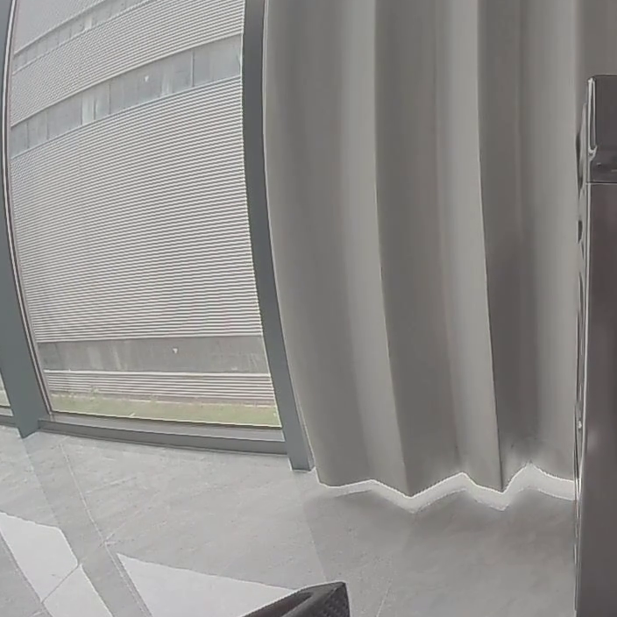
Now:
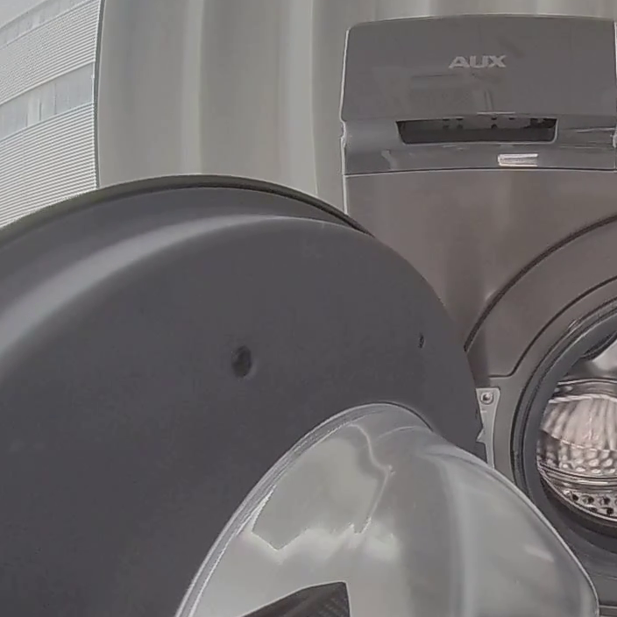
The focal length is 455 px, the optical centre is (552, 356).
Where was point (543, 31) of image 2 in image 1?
out of view
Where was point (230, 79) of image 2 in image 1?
[396, 88]
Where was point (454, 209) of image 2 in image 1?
out of view
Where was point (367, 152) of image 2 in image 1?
[607, 168]
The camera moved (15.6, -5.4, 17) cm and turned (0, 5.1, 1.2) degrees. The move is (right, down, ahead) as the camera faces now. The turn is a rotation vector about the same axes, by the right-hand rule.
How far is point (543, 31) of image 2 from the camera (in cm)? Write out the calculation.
In image 1: out of view, so can't triangulate
Depth by eye ≈ 29.8 cm
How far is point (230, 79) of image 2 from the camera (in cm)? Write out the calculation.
In image 1: (396, 88)
Lens distortion: too large to triangulate
Depth by eye ≈ 59.3 cm
